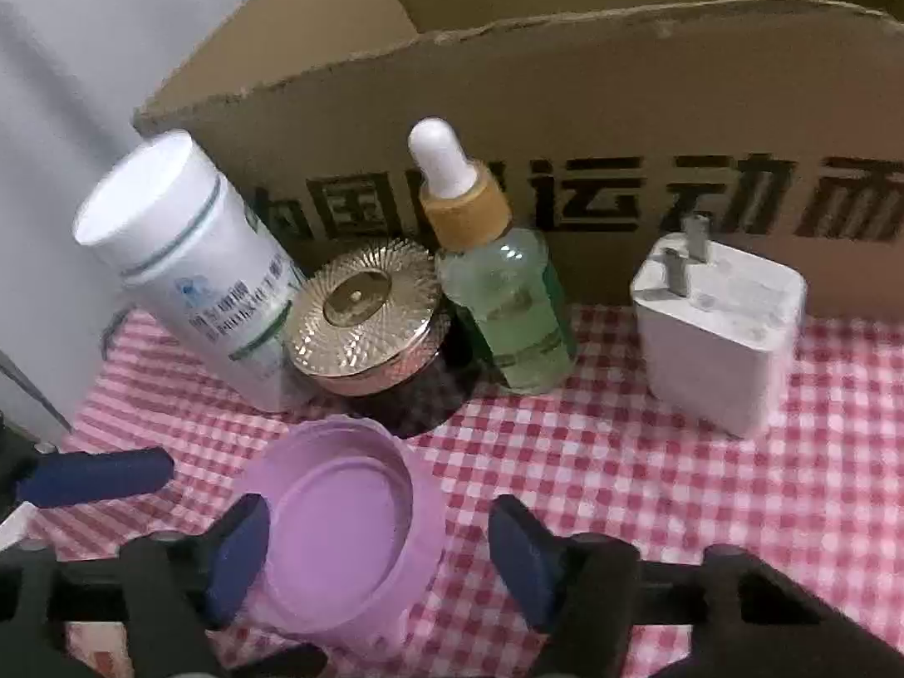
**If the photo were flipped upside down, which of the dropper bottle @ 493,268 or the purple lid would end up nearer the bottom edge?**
the dropper bottle

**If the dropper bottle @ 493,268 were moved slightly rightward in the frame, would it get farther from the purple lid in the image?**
yes

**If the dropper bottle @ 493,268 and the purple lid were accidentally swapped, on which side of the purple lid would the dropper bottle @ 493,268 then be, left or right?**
left

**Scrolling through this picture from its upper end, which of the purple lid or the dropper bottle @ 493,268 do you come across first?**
the dropper bottle

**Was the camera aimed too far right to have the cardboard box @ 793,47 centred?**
no

